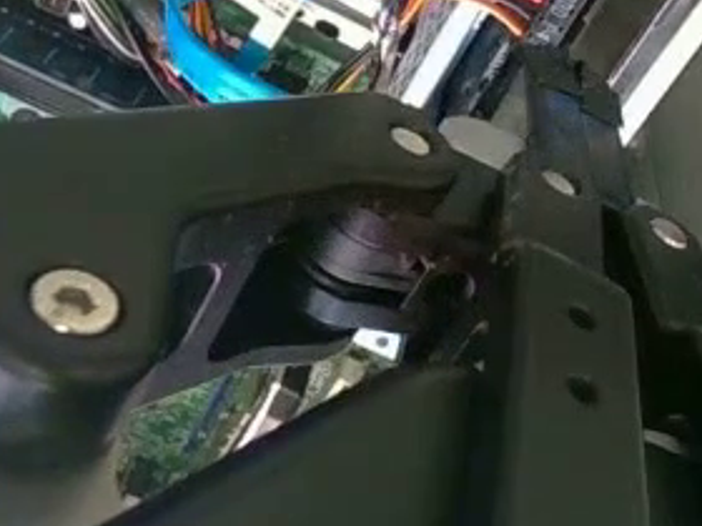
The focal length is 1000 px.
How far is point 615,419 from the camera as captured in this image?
79mm

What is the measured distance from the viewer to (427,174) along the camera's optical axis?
0.376 ft

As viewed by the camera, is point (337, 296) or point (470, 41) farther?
point (470, 41)

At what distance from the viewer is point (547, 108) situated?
5.52 inches

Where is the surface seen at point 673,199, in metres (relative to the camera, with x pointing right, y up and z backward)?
(0.101, 0.020, -0.303)

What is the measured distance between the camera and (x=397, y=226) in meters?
0.112

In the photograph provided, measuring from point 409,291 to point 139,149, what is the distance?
37 mm

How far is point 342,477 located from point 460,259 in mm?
42

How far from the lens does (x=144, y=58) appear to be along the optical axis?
29.4cm

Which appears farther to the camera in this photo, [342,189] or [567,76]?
[567,76]

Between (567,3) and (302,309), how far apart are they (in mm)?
91

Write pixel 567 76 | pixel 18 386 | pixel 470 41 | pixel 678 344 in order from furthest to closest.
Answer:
pixel 470 41, pixel 567 76, pixel 678 344, pixel 18 386

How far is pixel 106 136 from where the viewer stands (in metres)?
0.090

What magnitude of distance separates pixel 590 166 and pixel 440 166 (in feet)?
0.096

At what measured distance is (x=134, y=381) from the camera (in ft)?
0.237

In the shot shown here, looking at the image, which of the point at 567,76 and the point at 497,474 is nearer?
the point at 497,474

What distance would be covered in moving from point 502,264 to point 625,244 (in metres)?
0.030

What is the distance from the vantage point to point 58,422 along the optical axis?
7.0 cm

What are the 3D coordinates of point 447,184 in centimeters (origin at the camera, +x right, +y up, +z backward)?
(1.1, 0.9, -11.6)

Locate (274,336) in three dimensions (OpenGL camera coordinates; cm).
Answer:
(-0.8, -0.8, -10.9)

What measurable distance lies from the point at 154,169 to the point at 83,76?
267 mm

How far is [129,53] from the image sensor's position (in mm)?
296

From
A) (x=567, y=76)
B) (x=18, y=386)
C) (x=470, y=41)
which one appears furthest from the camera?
(x=470, y=41)
